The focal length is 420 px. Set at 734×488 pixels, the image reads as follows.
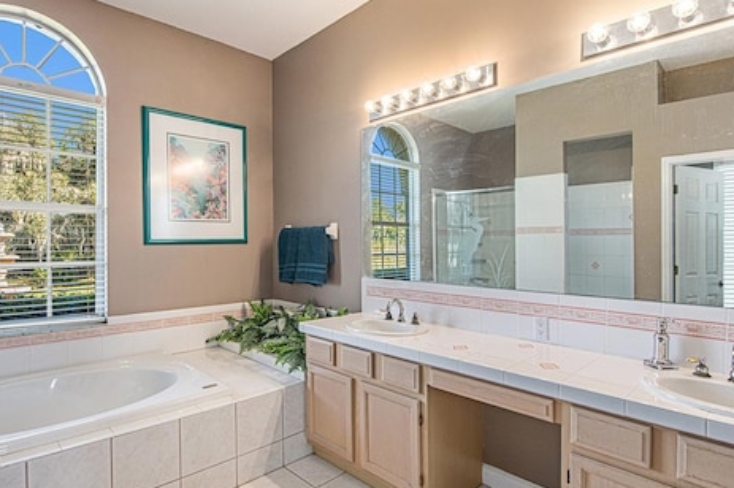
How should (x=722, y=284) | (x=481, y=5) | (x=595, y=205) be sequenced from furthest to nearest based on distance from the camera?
1. (x=481, y=5)
2. (x=595, y=205)
3. (x=722, y=284)

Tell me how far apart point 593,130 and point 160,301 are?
2948 millimetres

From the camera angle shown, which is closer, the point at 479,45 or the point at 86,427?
the point at 86,427

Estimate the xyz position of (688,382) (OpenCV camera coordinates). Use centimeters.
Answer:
(111, 48, 151)

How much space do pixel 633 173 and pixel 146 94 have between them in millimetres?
3057

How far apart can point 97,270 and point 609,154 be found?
3120 mm

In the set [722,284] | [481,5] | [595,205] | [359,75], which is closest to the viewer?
[722,284]

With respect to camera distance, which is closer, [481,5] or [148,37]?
[481,5]

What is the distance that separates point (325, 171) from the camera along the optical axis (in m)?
3.19

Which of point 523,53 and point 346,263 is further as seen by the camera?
point 346,263

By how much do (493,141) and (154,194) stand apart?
2.38 metres

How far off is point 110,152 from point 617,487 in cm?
326

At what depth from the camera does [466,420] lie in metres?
2.18

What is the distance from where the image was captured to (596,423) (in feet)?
4.57

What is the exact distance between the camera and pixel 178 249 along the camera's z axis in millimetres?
3177

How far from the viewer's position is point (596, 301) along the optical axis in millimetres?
1881

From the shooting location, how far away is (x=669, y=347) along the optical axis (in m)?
1.68

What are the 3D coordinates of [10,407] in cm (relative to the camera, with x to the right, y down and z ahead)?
(-204, 93, 235)

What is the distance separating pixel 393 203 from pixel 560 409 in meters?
1.59

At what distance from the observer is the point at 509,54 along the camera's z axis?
7.09 ft

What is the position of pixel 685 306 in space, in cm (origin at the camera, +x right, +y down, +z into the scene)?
(121, 24, 166)

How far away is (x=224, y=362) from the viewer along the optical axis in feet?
9.70

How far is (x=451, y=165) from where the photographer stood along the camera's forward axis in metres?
2.47
